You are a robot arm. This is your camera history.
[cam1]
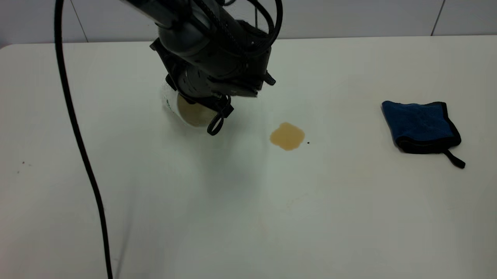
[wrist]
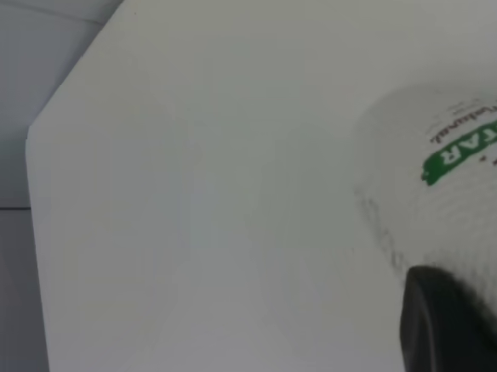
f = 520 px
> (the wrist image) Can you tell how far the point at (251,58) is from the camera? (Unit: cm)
31.2
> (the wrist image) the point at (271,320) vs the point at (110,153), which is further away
point at (110,153)
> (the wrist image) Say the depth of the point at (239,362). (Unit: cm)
32.1
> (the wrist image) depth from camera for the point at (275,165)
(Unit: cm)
29.8
